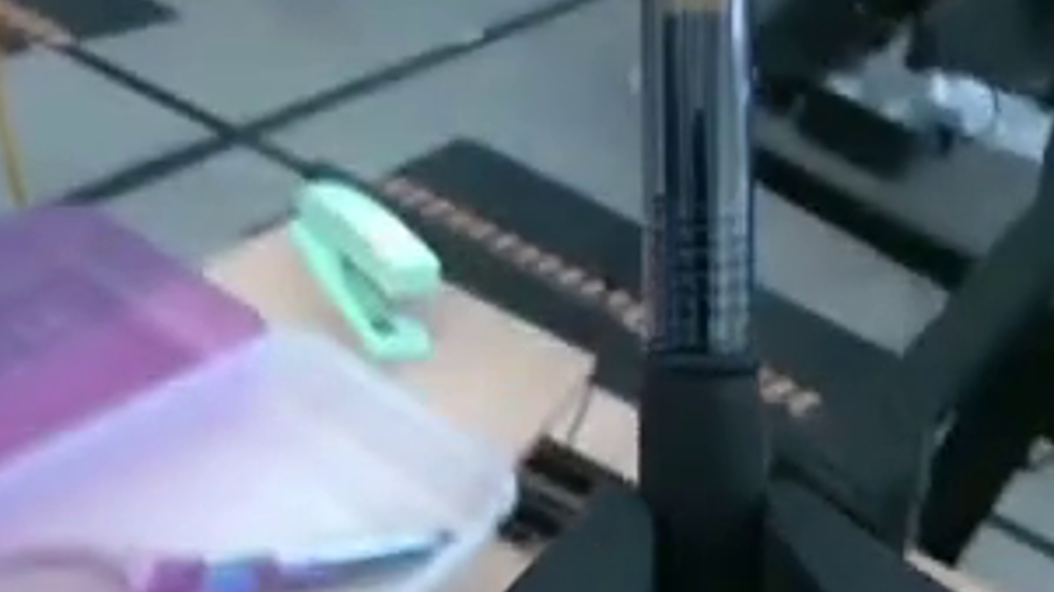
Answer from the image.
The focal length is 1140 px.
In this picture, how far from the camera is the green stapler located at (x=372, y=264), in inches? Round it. roughly 23 in
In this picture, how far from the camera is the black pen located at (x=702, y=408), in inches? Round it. roughly 4 in
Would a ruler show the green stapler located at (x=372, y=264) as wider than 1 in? yes
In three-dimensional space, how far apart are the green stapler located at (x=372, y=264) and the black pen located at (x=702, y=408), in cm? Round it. roughly 49 cm
